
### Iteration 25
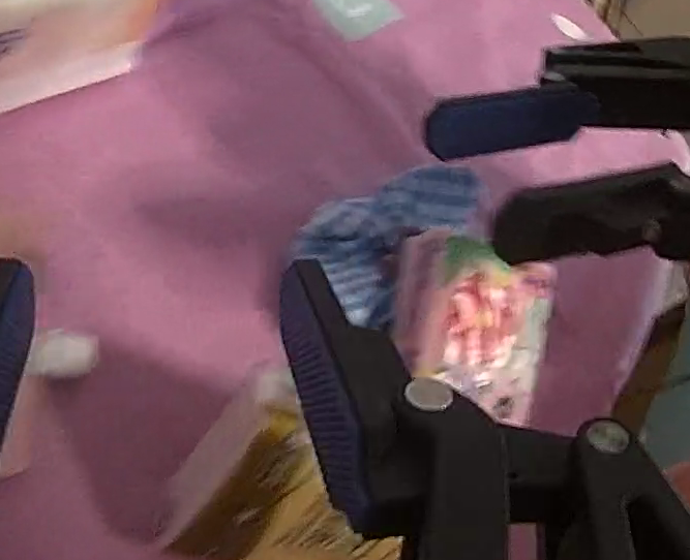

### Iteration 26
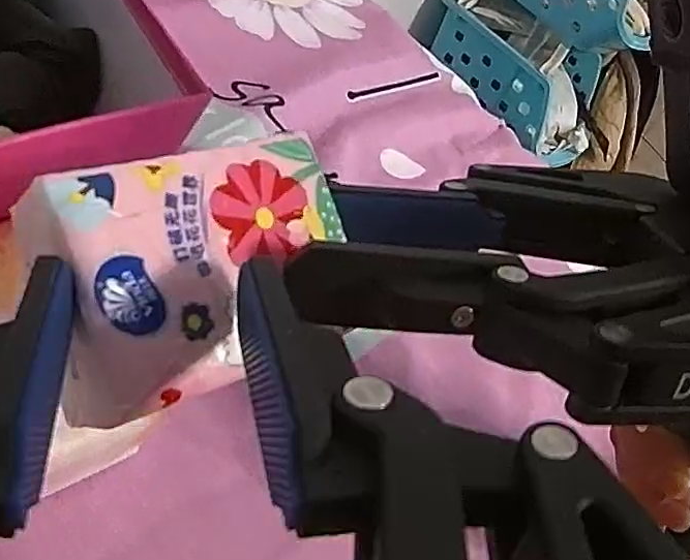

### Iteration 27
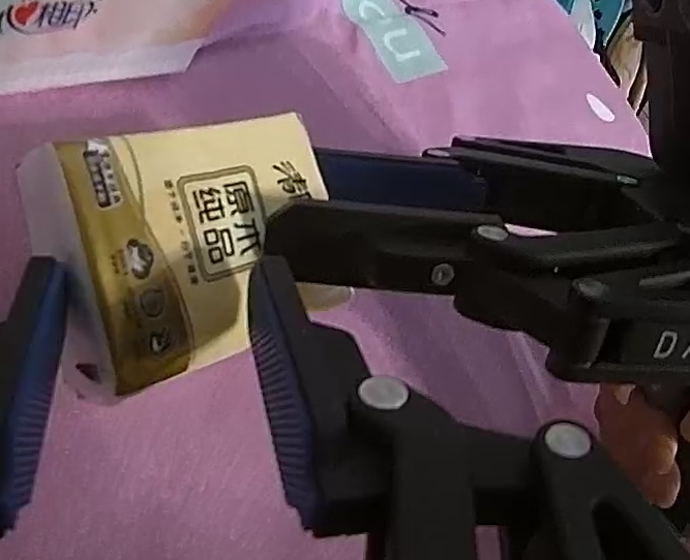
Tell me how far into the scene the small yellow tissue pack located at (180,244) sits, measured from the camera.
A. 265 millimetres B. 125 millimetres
B. 125 millimetres
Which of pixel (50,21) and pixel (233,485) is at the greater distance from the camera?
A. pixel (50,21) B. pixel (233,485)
B. pixel (233,485)
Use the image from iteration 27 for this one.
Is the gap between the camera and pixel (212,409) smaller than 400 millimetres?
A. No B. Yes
B. Yes
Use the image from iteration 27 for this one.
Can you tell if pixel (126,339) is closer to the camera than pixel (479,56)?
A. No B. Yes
B. Yes
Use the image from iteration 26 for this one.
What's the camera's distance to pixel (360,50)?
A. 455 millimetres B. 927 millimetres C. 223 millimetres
A. 455 millimetres
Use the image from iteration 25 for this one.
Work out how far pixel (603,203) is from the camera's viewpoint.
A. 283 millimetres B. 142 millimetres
B. 142 millimetres
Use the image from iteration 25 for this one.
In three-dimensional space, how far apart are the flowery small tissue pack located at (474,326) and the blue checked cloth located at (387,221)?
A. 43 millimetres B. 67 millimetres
A. 43 millimetres
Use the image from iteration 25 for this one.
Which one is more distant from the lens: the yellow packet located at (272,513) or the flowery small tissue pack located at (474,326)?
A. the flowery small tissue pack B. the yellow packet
A. the flowery small tissue pack
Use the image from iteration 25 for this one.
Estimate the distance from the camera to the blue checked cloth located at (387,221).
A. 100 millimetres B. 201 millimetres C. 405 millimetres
B. 201 millimetres
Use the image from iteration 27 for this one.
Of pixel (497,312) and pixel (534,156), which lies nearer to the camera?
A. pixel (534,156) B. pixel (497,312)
B. pixel (497,312)
